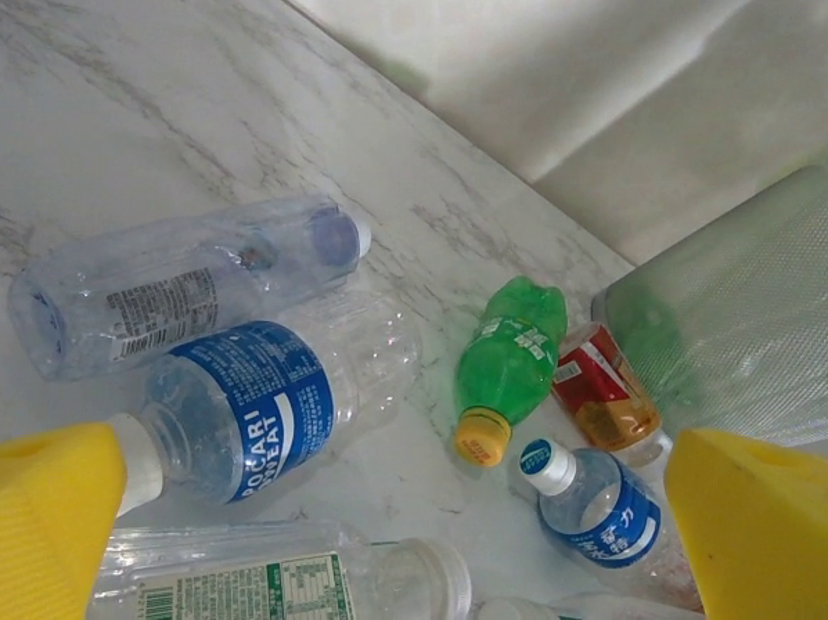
**Question:** Which would be the incorrect pick if the instruction was 'take the one on the left in this view', the green bottle at x=508, y=357 or the blue-labelled bottle at x=244, y=406?
**Answer:** the green bottle

**Question:** If the image is given a quarter turn clockwise, would the blue-labelled bottle at x=244, y=406 end up above or below the green bottle at x=508, y=357?
**Answer:** above

**Question:** If you stood opposite the camera facing the lens, which side is the red-labelled bottle at x=605, y=392 on, right or left?
**Answer:** left

